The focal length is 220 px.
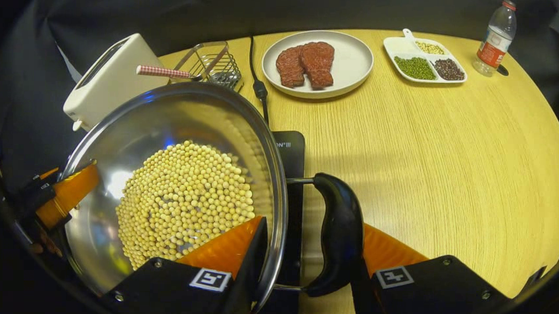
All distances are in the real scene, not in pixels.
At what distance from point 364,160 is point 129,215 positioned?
29.5 cm

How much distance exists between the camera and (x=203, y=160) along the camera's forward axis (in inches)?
7.87

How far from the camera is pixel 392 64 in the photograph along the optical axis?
1.039 feet

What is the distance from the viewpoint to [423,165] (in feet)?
0.74

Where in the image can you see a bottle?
[494, 39]

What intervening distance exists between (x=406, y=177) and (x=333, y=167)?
0.10 meters

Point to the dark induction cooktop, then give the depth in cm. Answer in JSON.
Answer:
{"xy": [289, 154], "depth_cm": 21.6}

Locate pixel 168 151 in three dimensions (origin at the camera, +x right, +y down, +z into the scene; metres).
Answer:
(-0.126, -0.004, 0.215)

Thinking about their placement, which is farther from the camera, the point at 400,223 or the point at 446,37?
the point at 446,37

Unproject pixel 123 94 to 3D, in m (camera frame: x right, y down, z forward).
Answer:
(-0.274, -0.110, 0.276)

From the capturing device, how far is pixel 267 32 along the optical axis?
429 mm

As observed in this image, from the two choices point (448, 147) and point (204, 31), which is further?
point (204, 31)

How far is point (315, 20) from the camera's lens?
15.02 inches

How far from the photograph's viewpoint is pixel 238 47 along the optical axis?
0.43 meters

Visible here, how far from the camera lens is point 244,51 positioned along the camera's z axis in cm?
41.2

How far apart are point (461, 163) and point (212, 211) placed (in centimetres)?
31.0

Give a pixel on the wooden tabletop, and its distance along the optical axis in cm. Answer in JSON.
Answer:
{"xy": [435, 154], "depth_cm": 22.8}

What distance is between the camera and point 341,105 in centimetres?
30.0

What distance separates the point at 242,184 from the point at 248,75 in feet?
0.90
